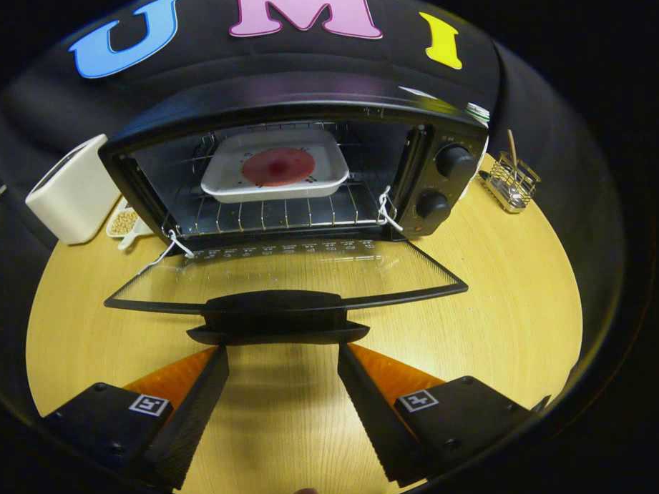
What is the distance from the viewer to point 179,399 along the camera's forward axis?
2.49 inches

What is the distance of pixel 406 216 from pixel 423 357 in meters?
0.160

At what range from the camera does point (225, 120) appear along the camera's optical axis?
10.3 cm

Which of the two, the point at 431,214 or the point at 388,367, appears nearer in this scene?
the point at 388,367

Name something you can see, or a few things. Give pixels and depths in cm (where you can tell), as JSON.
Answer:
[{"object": "toaster oven", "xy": [293, 174], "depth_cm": 21.6}, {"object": "white tray", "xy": [242, 181], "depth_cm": 20.6}, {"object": "wooden counter", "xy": [500, 302]}, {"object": "cream box", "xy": [70, 191]}]

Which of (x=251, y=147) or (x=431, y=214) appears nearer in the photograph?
(x=431, y=214)

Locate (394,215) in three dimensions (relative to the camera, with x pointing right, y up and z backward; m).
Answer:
(0.064, 0.034, -0.219)

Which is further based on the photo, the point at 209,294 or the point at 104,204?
the point at 104,204

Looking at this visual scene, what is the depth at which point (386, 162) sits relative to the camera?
8.50 inches

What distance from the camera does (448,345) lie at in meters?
0.205

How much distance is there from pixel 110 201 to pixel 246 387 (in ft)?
1.463

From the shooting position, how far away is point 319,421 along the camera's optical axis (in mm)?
154

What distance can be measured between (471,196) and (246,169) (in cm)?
37.3

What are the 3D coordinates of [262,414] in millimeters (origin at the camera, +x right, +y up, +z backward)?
(-51, -175, -153)

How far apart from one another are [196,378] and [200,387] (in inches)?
0.40

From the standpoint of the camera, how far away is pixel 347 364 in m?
0.125

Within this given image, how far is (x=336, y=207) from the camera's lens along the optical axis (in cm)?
24.3

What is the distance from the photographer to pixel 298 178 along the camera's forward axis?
0.213m
